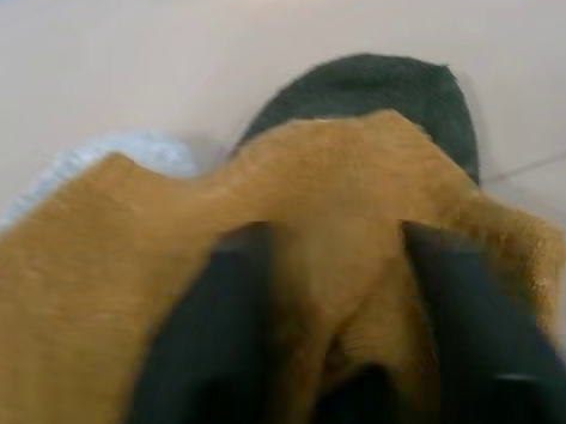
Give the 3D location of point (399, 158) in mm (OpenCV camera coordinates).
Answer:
(30, -14, 123)

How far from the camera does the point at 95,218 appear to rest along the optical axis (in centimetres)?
12.0

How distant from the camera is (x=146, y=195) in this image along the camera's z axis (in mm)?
129

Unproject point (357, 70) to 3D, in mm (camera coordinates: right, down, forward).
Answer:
(27, -52, 170)

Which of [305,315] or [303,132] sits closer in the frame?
[305,315]

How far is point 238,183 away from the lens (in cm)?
12.1

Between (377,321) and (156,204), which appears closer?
(377,321)

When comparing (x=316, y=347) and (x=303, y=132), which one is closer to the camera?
(x=316, y=347)

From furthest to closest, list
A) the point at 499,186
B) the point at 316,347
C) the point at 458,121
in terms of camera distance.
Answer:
the point at 458,121, the point at 499,186, the point at 316,347

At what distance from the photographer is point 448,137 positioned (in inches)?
5.63

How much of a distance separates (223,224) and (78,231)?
36mm

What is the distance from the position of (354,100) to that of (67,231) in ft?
0.327

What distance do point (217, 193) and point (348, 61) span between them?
82 mm

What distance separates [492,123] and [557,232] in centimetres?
4.2

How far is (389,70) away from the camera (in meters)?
0.152

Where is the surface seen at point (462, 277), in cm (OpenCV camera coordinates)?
(3.2, 1.2, 8.5)

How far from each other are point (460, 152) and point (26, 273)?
0.395 feet

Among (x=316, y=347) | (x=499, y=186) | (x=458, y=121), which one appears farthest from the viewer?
(x=458, y=121)

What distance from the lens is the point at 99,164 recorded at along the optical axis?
13.3 centimetres

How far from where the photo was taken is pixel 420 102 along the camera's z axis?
0.152 meters

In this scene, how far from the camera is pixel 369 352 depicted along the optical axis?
0.091m

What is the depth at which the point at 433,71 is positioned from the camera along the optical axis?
148 mm

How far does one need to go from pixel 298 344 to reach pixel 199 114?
0.128 metres
